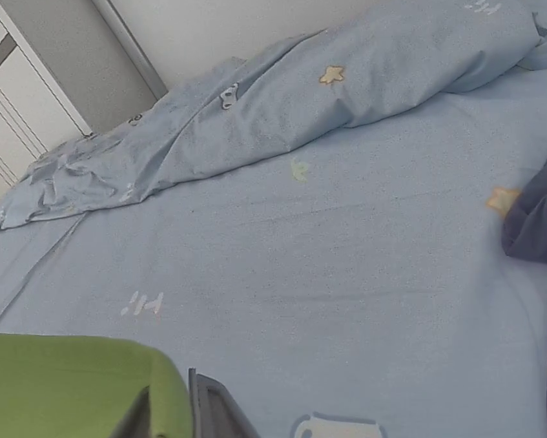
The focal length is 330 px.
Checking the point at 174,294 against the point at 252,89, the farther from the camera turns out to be the point at 252,89.
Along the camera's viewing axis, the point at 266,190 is 39.3 centimetres out.
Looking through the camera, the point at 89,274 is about 40.2 centimetres away.
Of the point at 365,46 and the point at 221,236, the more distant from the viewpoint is the point at 365,46.
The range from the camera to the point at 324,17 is 121.9 centimetres.
